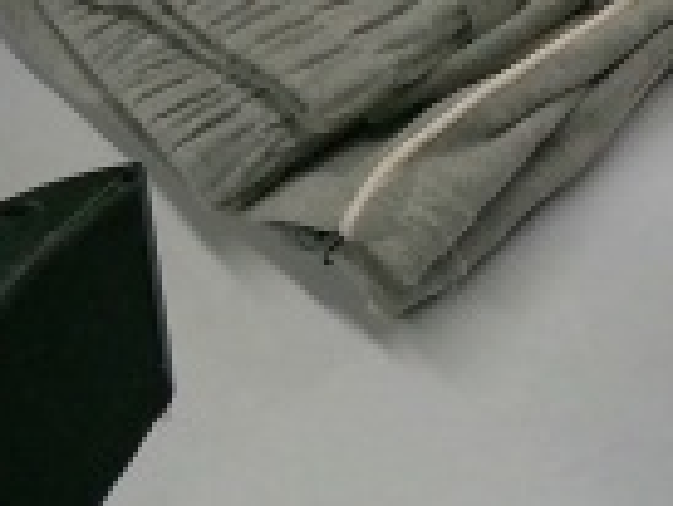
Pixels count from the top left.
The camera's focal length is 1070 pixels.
How far into the scene is the point at (459, 469), counting from the camera, in inches? No need to be exact. Digits only.
8
Please compute the straight-line distance between the point at (130, 110) and the point at (459, 469). Report lengths in inches. No need to be exact. Digits only.
5
Depth reading at the point at (262, 213), in inches? No need to be exact. Digits only.
9
Is the point at (478, 356) out past 16 inches from the camera? (yes/no)
no
How far away does the point at (228, 22) sit from the point where this was shot, in inches? No need to be exact. Digits only.
10
Give me the depth of the point at (130, 110). Report lengths in inches. No need to be exact. Digits only.
10
Which of the two, the point at (66, 135) or the point at (223, 454), is further from the camera?
point at (66, 135)
How far from the point at (262, 213) is the point at (66, 135), in inches? No need to be exact. Digits only.
4
